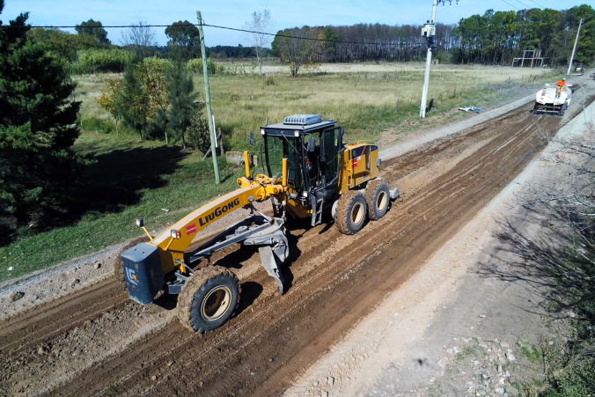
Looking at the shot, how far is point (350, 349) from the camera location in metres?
5.64

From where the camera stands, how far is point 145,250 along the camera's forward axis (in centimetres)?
562

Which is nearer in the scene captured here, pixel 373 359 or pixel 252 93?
pixel 373 359

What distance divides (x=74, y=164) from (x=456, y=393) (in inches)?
447

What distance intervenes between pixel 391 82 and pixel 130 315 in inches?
1910

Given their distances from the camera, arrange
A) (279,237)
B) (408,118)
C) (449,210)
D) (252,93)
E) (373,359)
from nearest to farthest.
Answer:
(373,359) < (279,237) < (449,210) < (408,118) < (252,93)

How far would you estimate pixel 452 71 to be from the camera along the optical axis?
6994cm

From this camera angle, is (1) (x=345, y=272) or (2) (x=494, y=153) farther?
(2) (x=494, y=153)

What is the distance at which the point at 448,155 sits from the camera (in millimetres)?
16348

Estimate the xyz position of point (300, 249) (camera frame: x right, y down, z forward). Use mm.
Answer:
(69, 1152, 8539)

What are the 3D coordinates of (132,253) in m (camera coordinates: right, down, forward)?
(-2.41, 0.81, 5.55)

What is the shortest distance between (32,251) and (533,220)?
1231 centimetres

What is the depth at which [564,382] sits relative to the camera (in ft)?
15.7

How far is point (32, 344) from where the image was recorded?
5847 mm

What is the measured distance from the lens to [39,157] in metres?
10.5

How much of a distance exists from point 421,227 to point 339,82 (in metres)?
43.9

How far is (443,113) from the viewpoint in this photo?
26038 millimetres

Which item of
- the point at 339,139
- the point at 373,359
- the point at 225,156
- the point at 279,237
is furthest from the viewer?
the point at 225,156

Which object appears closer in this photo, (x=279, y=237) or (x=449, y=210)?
(x=279, y=237)

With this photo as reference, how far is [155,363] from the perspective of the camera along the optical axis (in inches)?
214

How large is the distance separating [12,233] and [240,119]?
52.1ft

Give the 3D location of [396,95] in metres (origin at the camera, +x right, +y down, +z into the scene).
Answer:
(9.22, -9.59, 35.00)

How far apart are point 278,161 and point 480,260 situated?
188 inches
